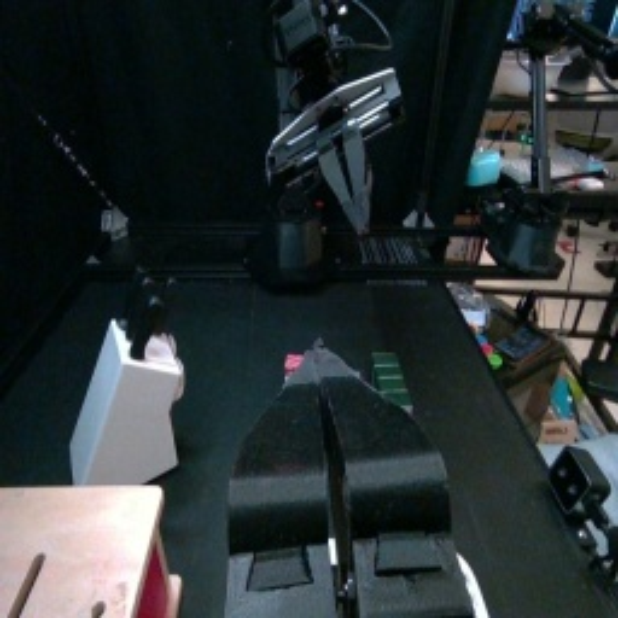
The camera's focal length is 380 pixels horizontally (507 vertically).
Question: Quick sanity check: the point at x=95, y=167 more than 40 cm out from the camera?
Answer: Yes

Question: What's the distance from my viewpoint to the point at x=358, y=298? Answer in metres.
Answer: About 0.715 m from the camera.

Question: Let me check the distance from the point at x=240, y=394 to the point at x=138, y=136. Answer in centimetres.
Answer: Just about 55.3 cm.

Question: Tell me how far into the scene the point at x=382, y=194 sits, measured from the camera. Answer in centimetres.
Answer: I'd estimate 91.1 cm.

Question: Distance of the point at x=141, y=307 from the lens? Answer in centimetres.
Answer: It's about 36.9 cm away.

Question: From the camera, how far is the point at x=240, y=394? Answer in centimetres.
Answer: 53.9 cm, roughly.

